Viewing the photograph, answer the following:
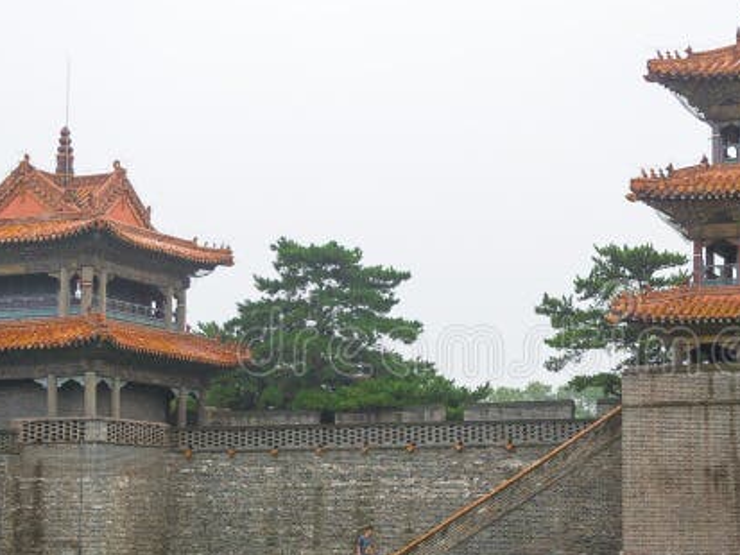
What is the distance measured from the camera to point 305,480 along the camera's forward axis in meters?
36.4

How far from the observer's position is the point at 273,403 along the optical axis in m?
49.7

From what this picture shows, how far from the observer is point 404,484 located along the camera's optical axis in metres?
35.3

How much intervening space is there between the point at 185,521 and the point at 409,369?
1465 centimetres

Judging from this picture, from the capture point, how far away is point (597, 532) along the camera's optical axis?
101ft

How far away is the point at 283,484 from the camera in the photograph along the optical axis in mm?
36657

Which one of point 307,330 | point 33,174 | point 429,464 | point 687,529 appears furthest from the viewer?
point 307,330

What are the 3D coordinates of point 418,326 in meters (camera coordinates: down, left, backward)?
(1.60, -1.57, -50.06)

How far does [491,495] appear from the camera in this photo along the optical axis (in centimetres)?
3066

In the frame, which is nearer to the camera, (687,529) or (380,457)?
(687,529)

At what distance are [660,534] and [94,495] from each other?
13517 mm

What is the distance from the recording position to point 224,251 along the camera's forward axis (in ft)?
144

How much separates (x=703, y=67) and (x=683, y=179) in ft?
8.70

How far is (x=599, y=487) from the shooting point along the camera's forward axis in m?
31.0

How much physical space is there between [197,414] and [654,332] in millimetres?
15800

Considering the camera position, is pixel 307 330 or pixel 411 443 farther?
pixel 307 330

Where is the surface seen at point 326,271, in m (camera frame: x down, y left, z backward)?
(-0.20, 1.40, -51.17)

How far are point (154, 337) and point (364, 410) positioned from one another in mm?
5846

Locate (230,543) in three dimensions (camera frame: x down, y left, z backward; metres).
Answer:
(6.32, 3.31, -36.95)

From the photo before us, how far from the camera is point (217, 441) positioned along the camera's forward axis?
3765 centimetres

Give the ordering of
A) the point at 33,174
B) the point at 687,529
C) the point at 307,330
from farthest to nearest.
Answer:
the point at 307,330, the point at 33,174, the point at 687,529

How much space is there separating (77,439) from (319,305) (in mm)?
15825

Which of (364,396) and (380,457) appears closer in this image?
(380,457)
